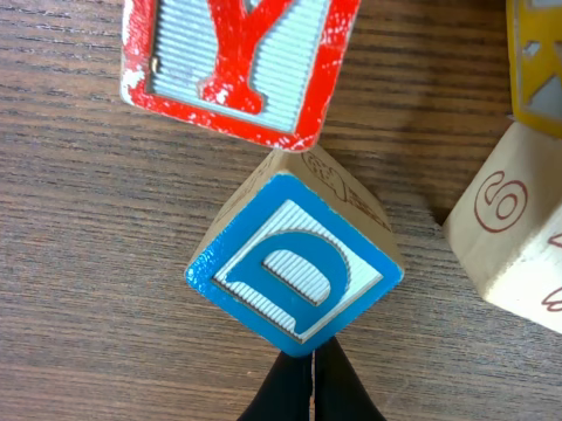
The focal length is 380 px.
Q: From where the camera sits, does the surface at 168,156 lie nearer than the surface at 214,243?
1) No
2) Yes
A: 1
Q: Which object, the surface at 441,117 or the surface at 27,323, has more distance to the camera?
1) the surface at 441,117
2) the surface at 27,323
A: 2
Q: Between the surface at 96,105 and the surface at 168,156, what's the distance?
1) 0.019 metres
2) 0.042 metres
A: 1
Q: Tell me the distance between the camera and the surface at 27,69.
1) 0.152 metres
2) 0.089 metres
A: 2
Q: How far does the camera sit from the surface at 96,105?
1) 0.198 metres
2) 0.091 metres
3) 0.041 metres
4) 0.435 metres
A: 2
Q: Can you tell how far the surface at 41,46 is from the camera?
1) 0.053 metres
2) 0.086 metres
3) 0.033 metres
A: 2
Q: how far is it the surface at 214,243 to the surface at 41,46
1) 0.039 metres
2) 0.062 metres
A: 2
